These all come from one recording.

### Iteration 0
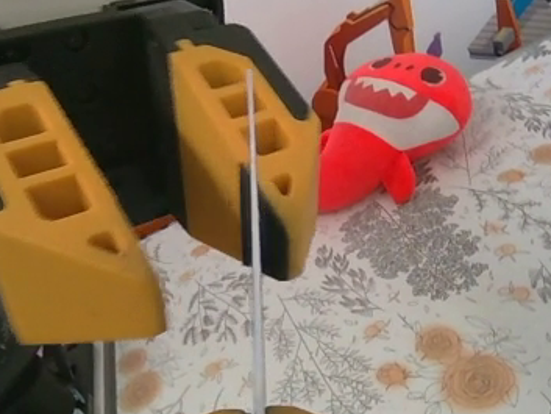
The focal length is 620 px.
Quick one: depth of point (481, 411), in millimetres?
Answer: About 374 mm.
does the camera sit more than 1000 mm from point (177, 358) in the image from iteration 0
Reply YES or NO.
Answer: NO.

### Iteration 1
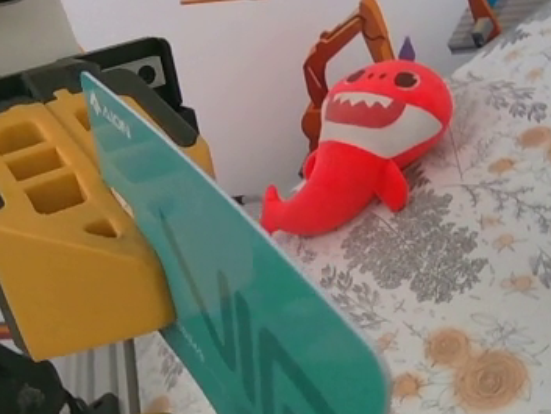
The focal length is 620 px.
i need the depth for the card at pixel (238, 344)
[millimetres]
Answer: About 85 mm.
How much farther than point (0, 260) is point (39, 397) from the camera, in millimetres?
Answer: About 333 mm.

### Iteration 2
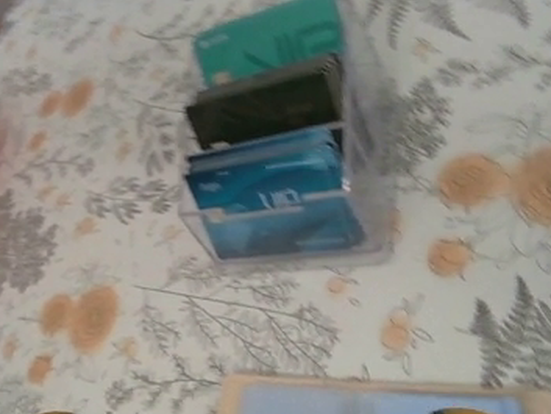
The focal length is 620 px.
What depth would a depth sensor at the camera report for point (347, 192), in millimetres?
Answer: About 287 mm.
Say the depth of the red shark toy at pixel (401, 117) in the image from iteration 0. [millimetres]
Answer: About 559 mm.
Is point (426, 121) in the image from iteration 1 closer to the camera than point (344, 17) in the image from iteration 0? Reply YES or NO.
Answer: YES.
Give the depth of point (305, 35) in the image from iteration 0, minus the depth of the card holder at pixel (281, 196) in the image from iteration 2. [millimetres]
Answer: 416 mm.
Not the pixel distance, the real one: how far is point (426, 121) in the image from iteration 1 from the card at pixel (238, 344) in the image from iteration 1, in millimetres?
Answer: About 502 mm.
